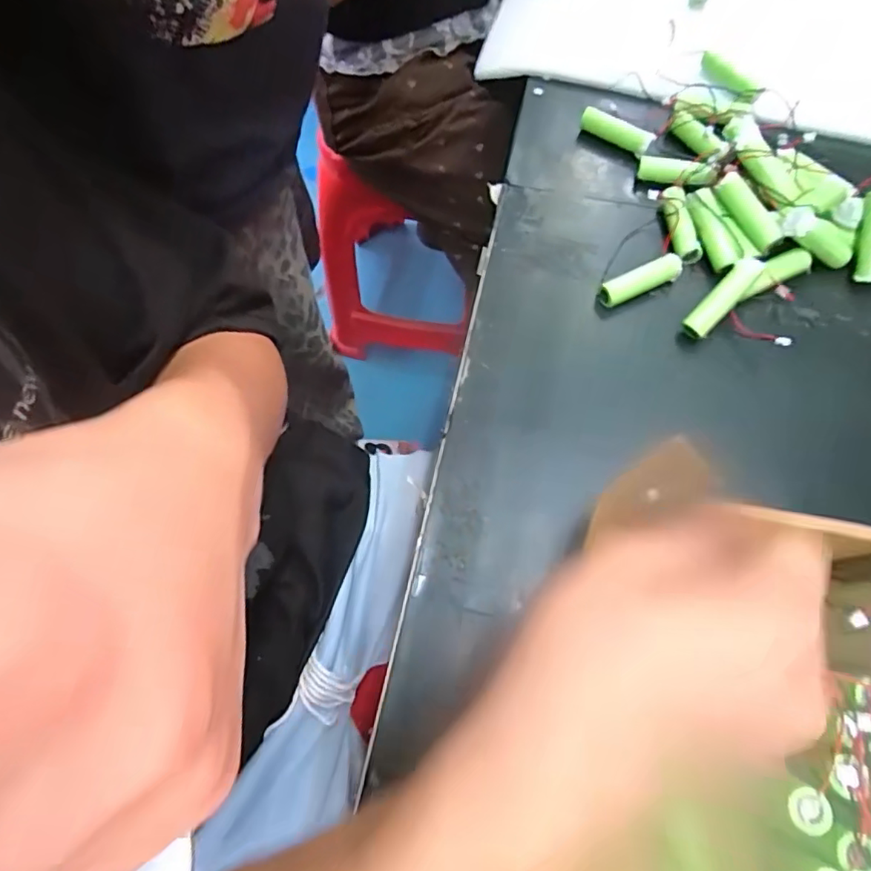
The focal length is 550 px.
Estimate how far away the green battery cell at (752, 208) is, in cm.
33.0
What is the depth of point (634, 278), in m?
0.324
